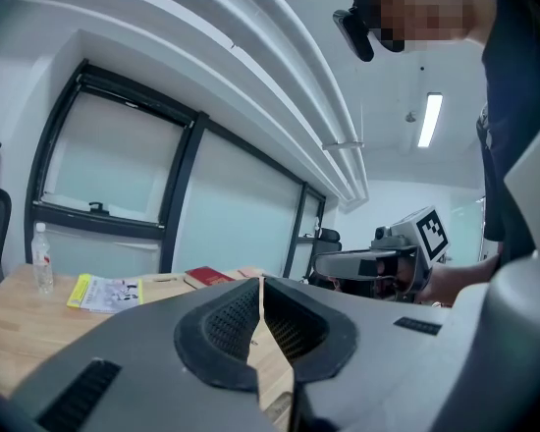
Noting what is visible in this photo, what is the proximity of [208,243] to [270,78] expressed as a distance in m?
1.394

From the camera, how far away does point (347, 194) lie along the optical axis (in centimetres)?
338.1

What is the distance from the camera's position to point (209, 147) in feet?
3.582

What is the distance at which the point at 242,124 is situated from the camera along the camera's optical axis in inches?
40.93

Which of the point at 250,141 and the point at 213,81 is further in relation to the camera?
the point at 250,141

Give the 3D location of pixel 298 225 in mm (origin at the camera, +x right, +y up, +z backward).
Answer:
(464, -151, -2370)

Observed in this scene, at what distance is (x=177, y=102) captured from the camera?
2.450ft

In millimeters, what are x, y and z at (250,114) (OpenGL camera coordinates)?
(-134, 752, -952)

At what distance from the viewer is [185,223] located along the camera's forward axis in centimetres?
105.3

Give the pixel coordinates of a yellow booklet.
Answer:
[107, 292]

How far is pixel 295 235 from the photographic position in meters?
2.362

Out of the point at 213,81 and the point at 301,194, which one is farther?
the point at 301,194

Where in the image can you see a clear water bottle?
(41, 260)

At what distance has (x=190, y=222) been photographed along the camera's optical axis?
1090 millimetres

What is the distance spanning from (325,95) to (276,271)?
85.45 inches

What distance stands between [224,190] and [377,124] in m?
3.216

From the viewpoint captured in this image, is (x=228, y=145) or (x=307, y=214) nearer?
(x=228, y=145)

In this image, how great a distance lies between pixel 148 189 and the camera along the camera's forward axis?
0.799m

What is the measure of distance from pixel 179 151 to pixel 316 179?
1.868m
